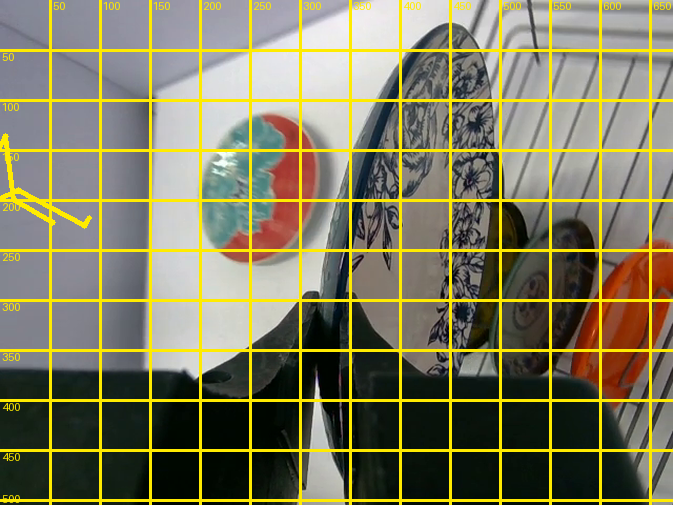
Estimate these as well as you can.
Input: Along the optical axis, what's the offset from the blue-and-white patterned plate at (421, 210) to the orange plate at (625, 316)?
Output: 11.1 centimeters
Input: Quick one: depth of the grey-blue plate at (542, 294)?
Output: 34.5 centimeters
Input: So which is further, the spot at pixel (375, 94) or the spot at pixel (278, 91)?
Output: The spot at pixel (278, 91)
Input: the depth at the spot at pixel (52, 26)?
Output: 60.4 centimeters
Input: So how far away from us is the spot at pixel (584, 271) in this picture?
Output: 37.8 centimeters
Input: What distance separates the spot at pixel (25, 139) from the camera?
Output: 61.6 centimeters
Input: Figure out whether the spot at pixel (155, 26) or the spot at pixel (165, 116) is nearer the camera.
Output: The spot at pixel (155, 26)
